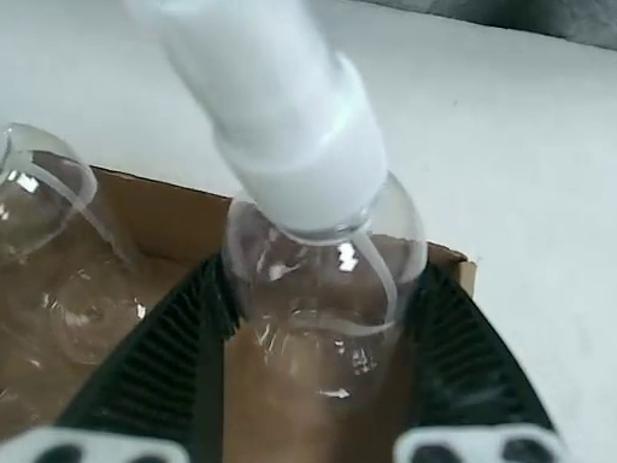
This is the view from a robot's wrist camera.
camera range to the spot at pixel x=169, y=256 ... 211 millimeters
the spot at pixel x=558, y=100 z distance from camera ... 283 millimeters
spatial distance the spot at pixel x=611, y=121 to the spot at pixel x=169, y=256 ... 230 millimeters
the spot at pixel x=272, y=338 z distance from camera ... 131 millimeters
